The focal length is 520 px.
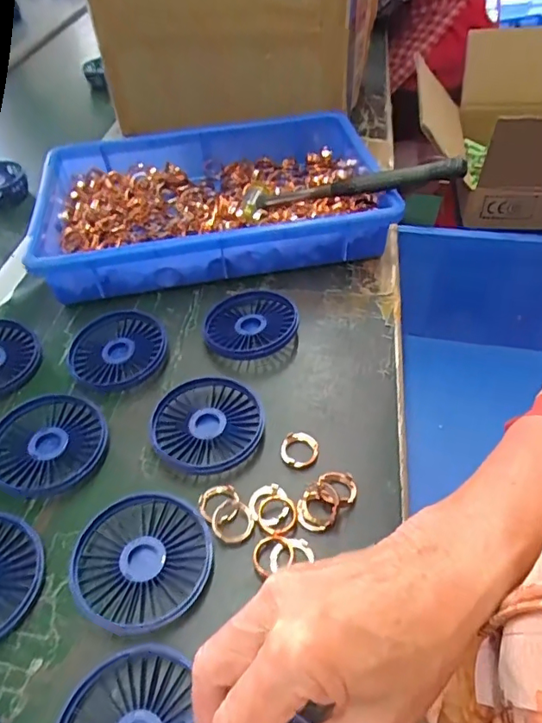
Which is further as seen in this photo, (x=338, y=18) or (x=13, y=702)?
(x=338, y=18)

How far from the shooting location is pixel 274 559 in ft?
1.090

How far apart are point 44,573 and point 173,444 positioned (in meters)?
0.120

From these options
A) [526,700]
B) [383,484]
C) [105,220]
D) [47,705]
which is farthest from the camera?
[105,220]

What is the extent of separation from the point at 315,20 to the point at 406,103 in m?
0.576

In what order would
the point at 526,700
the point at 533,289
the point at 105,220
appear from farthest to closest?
1. the point at 533,289
2. the point at 105,220
3. the point at 526,700

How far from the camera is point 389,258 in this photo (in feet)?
1.795

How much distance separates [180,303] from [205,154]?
0.782 ft

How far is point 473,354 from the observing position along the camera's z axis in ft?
3.154

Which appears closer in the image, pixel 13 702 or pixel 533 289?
pixel 13 702

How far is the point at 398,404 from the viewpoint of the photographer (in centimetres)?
42.5

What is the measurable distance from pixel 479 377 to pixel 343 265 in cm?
53.9

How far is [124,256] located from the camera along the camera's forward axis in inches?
18.91

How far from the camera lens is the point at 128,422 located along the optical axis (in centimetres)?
42.6

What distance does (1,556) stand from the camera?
344mm

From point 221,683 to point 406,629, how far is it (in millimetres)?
82

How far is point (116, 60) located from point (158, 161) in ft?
0.615

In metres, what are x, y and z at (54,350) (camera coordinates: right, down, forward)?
(-0.201, -0.010, 0.479)

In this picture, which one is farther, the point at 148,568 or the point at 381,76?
the point at 381,76

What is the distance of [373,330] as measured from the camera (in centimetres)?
48.0

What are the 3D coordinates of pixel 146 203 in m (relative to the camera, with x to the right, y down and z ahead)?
(-0.148, -0.188, 0.612)

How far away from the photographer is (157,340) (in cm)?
46.2

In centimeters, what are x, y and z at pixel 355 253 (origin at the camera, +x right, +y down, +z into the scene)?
(8.8, -11.3, 53.7)
